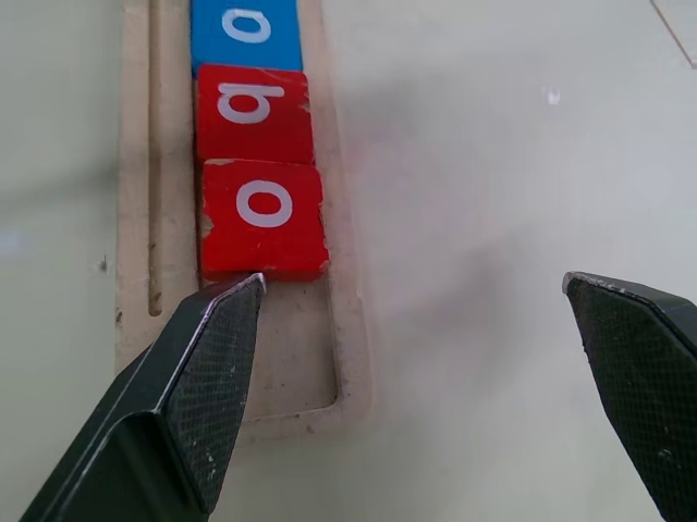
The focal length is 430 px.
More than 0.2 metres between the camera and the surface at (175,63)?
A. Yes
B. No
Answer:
B
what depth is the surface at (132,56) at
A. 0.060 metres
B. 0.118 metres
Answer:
B
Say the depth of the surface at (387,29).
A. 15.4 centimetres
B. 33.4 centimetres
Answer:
A
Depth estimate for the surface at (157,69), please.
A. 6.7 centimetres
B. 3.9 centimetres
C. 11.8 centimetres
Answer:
C
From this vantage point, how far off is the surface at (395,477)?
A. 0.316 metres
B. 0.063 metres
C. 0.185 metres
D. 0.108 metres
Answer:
D
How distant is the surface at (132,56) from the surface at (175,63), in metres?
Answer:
0.011 metres
